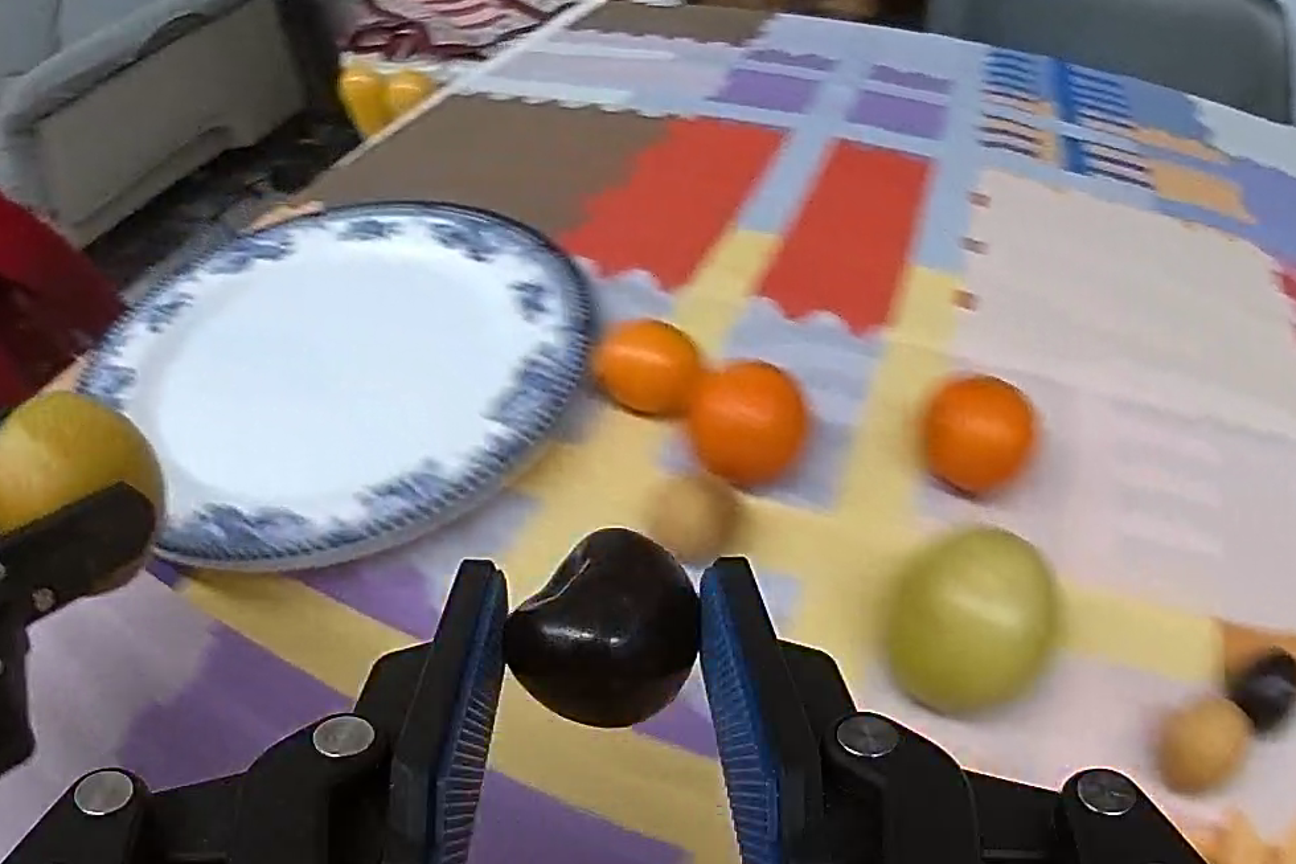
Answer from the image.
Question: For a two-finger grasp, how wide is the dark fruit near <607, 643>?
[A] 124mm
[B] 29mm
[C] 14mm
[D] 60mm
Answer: B

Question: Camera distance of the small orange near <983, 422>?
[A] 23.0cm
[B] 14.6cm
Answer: A

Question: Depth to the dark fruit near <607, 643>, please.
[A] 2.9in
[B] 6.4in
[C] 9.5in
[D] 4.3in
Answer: D

